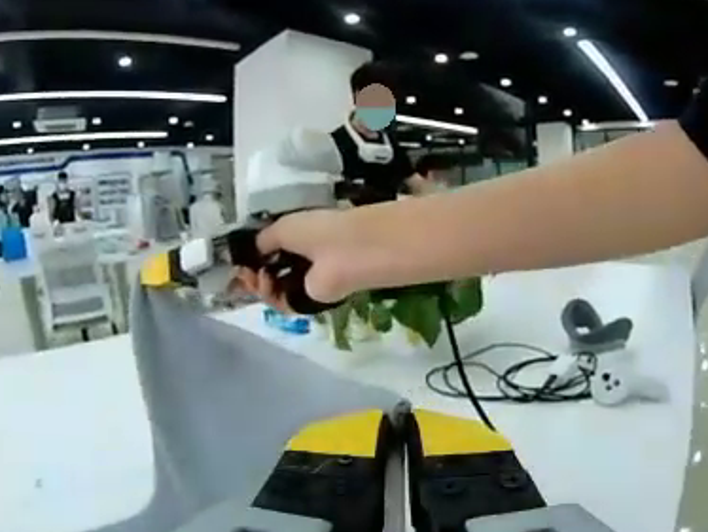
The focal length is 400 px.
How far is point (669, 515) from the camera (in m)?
0.285
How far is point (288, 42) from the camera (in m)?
3.319
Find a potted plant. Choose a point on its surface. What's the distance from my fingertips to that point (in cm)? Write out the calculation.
Where the fingertips would meet: at (407, 384), depth ≈ 12.4 cm
Potted plant: at (417, 309), depth ≈ 71.5 cm
Forward = object depth − fingertip depth = 71.5 − 12.4 = 59.1 cm
Right of the fingertips ≈ 0.7 cm
Down from the fingertips ≈ 9.4 cm
Straight-line distance = √(forward² + right² + down²) = √(59.1² + 0.7² + 9.4²) = 59.8 cm
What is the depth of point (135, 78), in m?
3.957
